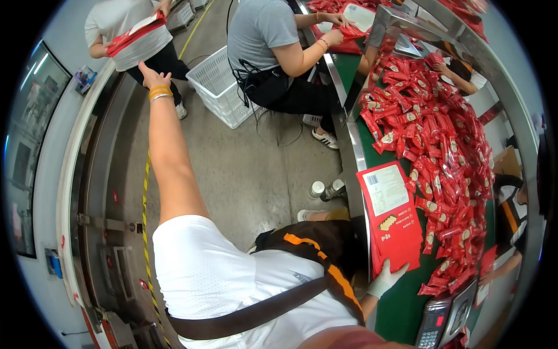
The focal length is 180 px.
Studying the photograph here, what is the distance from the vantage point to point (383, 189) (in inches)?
20.56

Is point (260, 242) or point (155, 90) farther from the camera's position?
point (260, 242)

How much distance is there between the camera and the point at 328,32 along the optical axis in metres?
0.545

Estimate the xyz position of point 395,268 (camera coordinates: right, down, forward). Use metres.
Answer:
(0.380, 0.304, 0.426)

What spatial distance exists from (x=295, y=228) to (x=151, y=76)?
1.963ft

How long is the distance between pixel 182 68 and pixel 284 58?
3.422 ft

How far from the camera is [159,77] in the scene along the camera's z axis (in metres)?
0.326

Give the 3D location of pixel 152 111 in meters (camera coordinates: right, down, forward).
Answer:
(-0.279, -0.139, 0.308)

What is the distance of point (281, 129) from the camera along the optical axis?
53.05 inches

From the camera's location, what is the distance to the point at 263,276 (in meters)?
0.188

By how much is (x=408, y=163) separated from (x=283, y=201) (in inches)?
32.13

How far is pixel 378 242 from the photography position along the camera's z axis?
481 millimetres

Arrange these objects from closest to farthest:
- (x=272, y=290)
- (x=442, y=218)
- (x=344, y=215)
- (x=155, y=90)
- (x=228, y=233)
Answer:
(x=272, y=290)
(x=155, y=90)
(x=442, y=218)
(x=344, y=215)
(x=228, y=233)

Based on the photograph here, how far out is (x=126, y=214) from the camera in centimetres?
114.6

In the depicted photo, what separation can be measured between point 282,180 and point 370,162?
72.5 cm

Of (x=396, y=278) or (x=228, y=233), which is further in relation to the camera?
(x=228, y=233)

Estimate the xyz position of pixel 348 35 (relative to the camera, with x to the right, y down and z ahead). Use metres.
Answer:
(0.306, -0.597, 0.552)

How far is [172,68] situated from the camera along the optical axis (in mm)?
990

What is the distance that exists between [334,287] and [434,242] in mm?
560

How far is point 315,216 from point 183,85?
5.974 feet

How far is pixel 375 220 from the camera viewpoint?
503 mm

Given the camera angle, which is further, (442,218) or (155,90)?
(442,218)

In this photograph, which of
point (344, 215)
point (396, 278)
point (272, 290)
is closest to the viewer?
point (272, 290)
